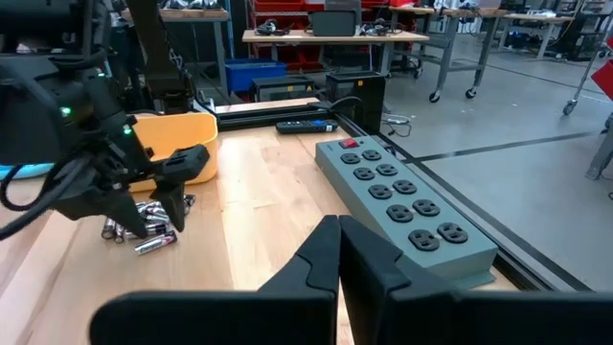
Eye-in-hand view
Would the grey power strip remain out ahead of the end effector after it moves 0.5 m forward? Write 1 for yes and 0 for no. 0
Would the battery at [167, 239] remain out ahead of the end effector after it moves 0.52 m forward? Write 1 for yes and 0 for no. 0
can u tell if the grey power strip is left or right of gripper right
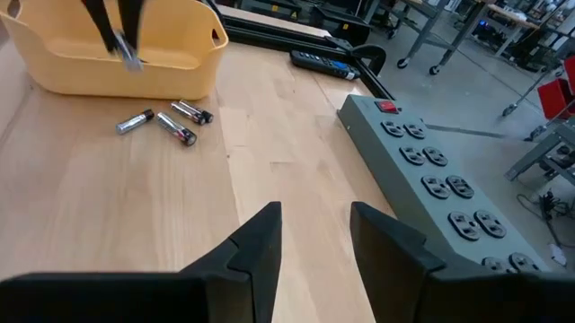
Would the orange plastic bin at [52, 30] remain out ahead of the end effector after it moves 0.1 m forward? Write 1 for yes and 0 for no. 1
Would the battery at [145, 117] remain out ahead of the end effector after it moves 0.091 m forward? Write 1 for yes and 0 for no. 1
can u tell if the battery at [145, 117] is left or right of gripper left
